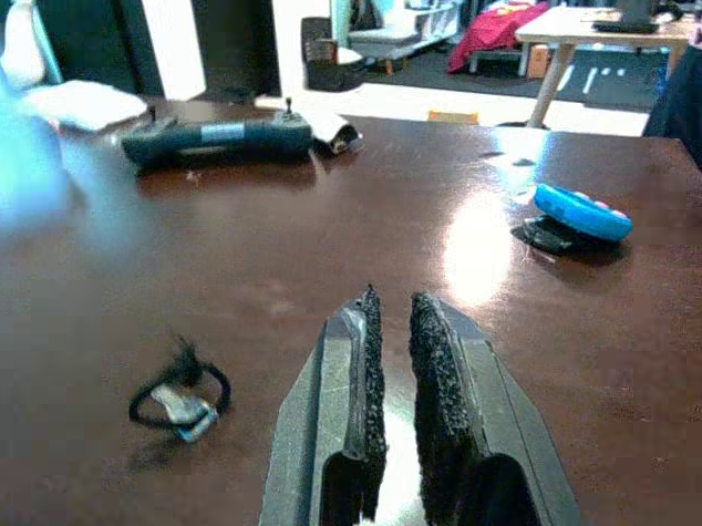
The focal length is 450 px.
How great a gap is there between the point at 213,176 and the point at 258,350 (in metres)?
0.283

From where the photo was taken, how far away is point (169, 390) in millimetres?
228

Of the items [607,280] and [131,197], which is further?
[131,197]

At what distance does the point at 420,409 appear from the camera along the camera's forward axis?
0.300 feet

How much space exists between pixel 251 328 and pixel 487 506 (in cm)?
22.2

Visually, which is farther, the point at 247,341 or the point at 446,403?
the point at 247,341

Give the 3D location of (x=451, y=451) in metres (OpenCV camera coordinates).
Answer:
(0.016, 0.030, 0.072)

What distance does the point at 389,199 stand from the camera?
0.426 m

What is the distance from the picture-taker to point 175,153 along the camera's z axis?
1.641 ft

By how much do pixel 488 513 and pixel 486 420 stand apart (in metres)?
0.015

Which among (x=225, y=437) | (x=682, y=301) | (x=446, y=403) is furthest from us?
(x=682, y=301)

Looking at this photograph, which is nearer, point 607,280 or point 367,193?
point 607,280

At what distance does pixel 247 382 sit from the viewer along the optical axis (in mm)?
236

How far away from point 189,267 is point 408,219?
0.606 feet

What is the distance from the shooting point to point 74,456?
7.93 inches

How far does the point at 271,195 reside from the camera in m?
0.442

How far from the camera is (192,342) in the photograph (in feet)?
0.880

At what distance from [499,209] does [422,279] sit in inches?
5.21

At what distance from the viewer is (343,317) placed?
0.099m

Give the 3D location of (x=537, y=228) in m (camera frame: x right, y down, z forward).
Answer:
(0.150, -0.028, 0.358)

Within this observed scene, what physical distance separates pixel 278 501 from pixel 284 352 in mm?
197

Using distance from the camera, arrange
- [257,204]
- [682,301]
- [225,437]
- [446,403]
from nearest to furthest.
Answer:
[446,403] < [225,437] < [682,301] < [257,204]

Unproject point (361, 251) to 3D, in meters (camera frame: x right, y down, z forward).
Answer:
(0.008, -0.009, 0.348)
